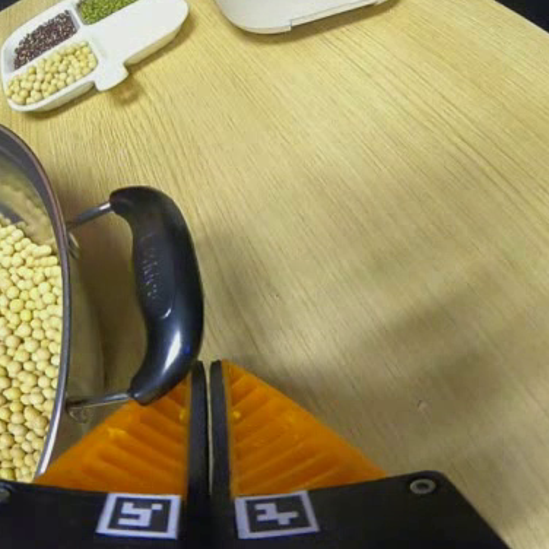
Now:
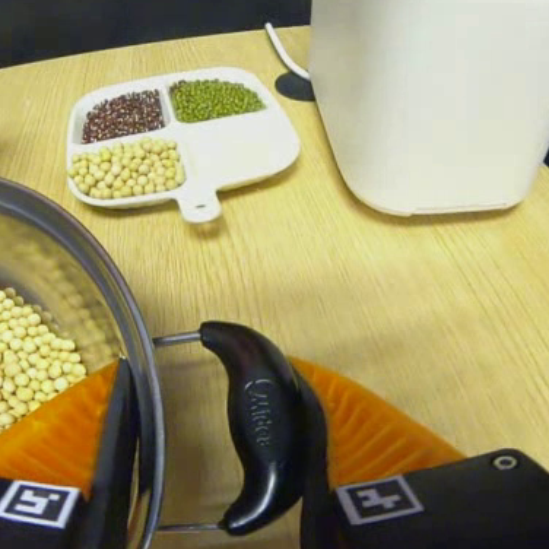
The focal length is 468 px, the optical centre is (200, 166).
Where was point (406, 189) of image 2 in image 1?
[277, 7]
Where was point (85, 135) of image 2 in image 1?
[14, 64]
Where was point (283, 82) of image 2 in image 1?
out of view
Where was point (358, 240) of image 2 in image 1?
[255, 63]
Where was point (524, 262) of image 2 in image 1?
[414, 41]
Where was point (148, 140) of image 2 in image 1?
[63, 47]
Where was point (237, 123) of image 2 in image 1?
[133, 8]
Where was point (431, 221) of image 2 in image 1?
[315, 29]
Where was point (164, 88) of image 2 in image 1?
[72, 7]
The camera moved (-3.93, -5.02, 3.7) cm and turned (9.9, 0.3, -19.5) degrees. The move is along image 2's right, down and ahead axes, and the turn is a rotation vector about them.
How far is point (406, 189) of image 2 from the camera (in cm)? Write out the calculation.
Same point in image 1: (277, 7)
Lens distortion: too large to triangulate
Estimated depth ≈ 21.8 cm
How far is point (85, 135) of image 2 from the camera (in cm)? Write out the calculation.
Same point in image 1: (14, 64)
Lens distortion: too large to triangulate
Estimated depth ≈ 32.0 cm
